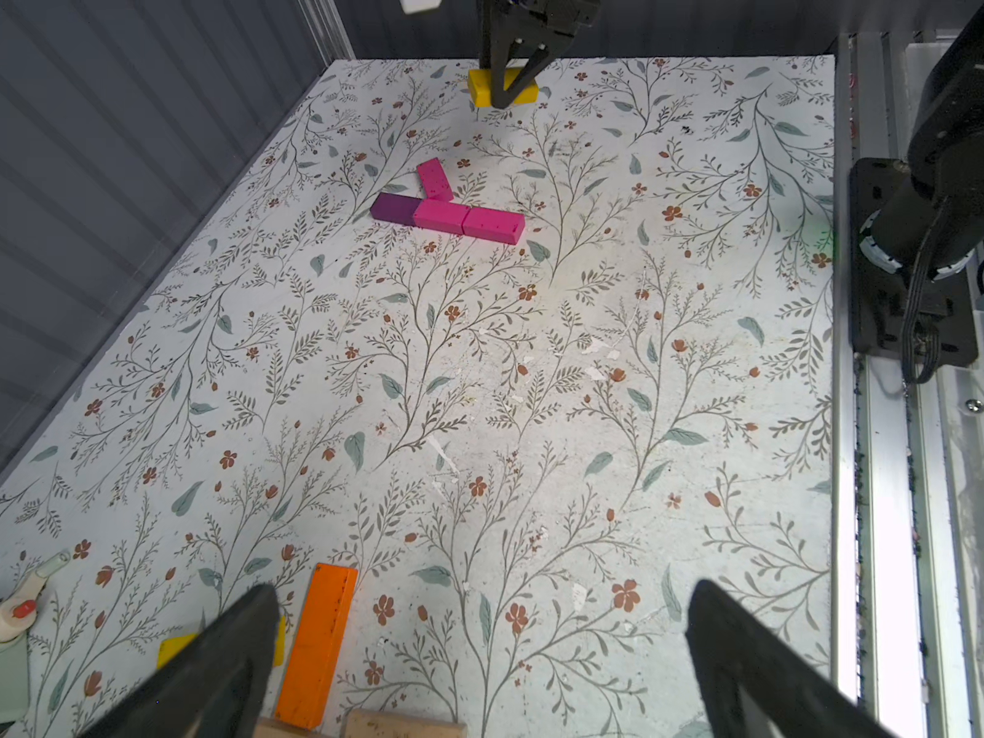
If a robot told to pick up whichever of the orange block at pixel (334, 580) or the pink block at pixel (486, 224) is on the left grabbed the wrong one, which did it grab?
the pink block

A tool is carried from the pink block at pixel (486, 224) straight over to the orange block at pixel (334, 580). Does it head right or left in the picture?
left

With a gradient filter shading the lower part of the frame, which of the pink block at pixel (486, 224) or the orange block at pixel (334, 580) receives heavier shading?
the orange block

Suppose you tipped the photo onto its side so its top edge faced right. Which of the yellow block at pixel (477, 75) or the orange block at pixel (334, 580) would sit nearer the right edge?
the yellow block

